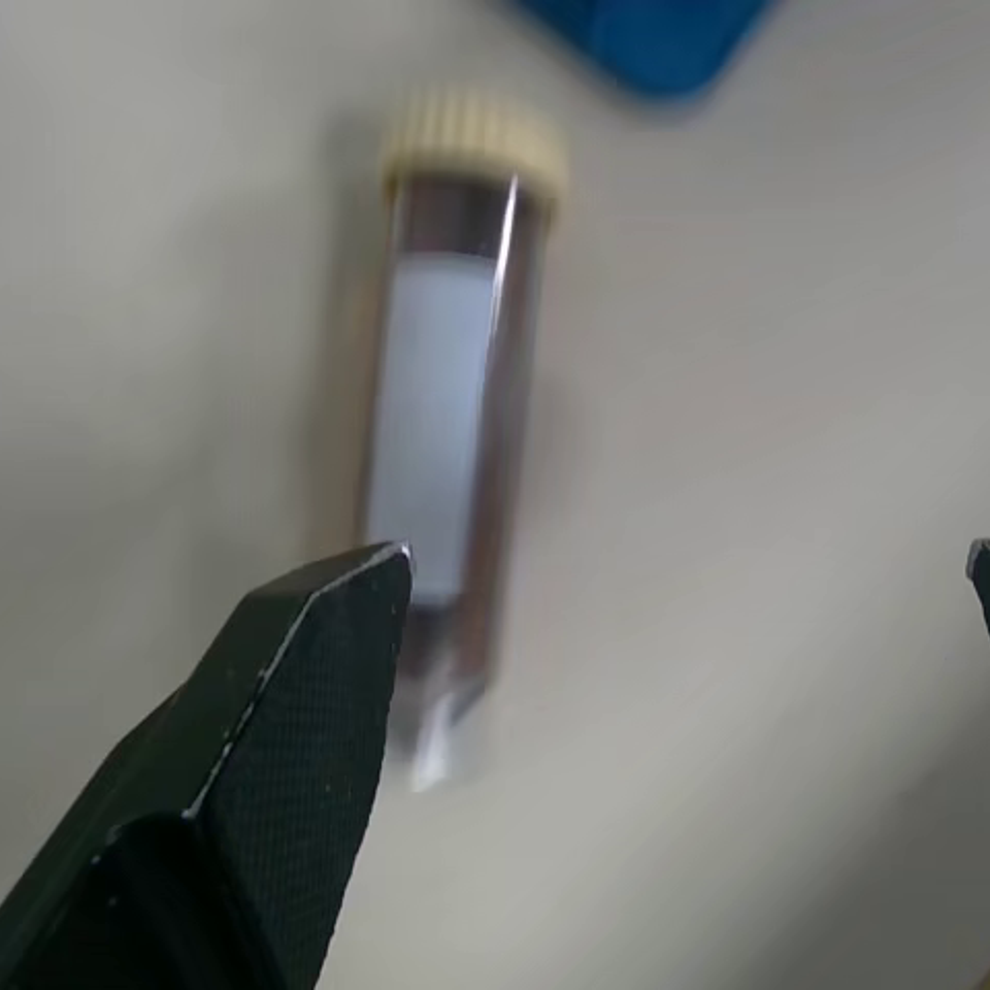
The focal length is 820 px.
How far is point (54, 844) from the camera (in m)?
0.055
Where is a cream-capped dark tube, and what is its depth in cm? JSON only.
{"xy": [477, 166], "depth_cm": 13.9}
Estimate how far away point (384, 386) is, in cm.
13.6
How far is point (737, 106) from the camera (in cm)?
17.7
